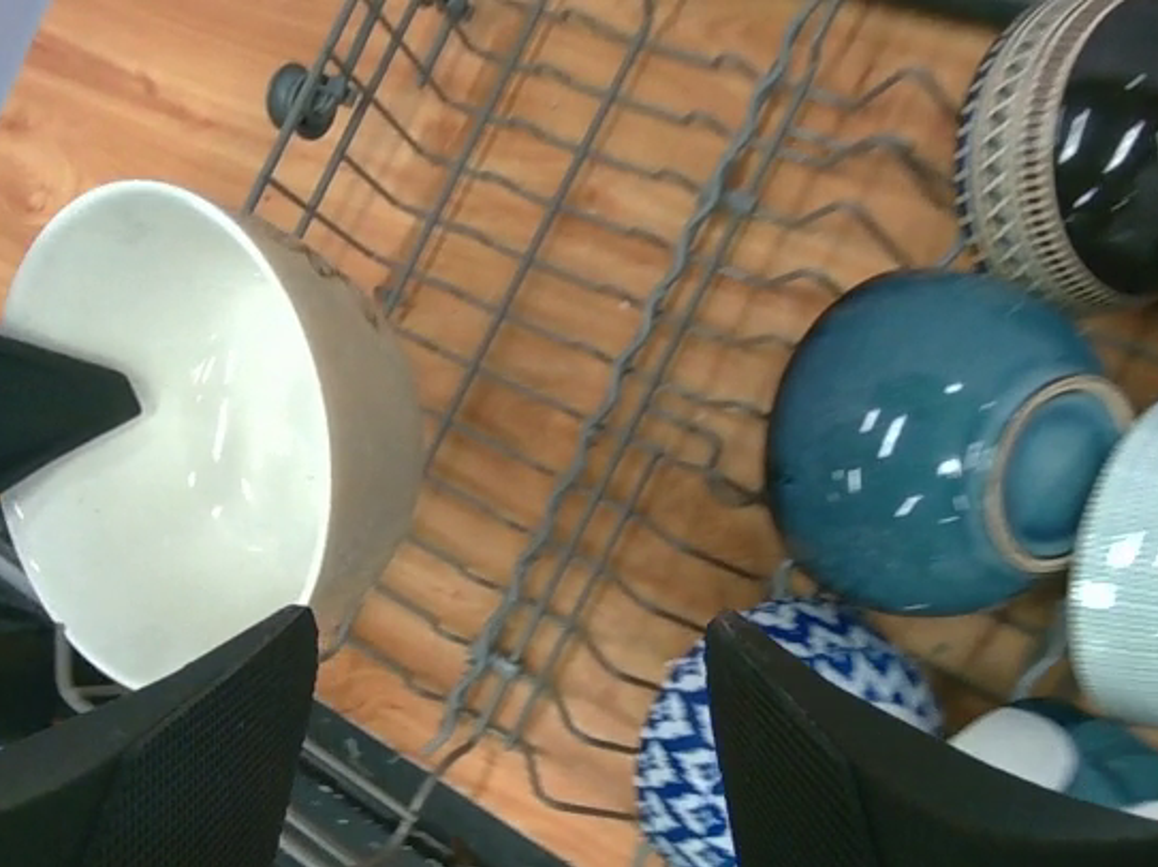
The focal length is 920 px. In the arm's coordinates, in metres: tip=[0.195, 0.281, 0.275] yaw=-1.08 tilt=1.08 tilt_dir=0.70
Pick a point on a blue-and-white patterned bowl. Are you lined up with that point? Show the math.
Blue-and-white patterned bowl: at (821, 631)
Going straight down, the gripper lands at: (754, 655)
Gap right in the image ≈ 0.034 m
Gap up in the image ≈ 0.007 m
Image right, in the arm's axes = (cos(yaw), sin(yaw)) = (cos(-1.08), sin(-1.08)) = (0.471, -0.882)
Image up, in the arm's axes = (-sin(yaw), cos(yaw)) = (0.882, 0.471)
Move = gap right × image right + gap up × image up = 0.034 × (0.471, -0.882) + 0.007 × (0.882, 0.471) = (0.022, -0.027) m
New position = tip + move = (0.195, 0.281) + (0.022, -0.027) = (0.217, 0.254) m
Distance to move = √(0.022² + (-0.027)²) = 0.035 m
Lined up (within 0.02 m)? 0.035 ≥ 0.02, so no
